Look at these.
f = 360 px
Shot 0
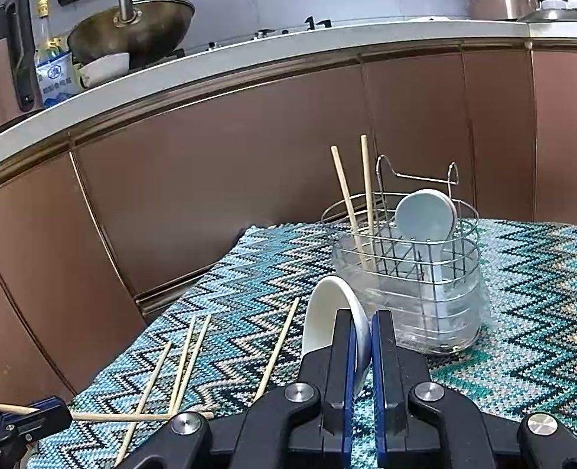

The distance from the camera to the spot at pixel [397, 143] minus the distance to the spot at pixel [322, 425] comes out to sixty-nine centimetres.
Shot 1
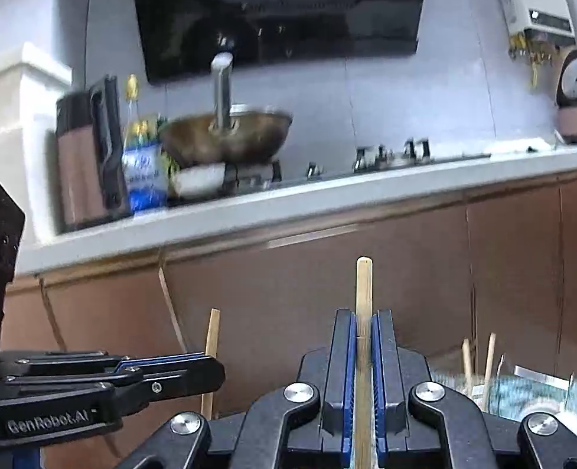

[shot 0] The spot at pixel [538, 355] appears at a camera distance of twenty-seven centimetres.
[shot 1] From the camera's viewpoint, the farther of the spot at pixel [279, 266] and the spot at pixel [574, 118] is the spot at pixel [574, 118].
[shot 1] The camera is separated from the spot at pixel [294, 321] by sixty-four centimetres.
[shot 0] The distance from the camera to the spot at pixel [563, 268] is thirty-five centimetres.
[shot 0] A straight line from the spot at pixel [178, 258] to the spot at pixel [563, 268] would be sixty-four centimetres long.
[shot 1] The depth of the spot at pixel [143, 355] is sixty-one centimetres.
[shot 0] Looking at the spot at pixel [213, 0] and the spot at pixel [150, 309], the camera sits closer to the spot at pixel [150, 309].
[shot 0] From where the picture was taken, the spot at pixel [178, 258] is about sixty-eight centimetres away.
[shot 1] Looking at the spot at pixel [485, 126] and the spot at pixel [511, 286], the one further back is the spot at pixel [485, 126].
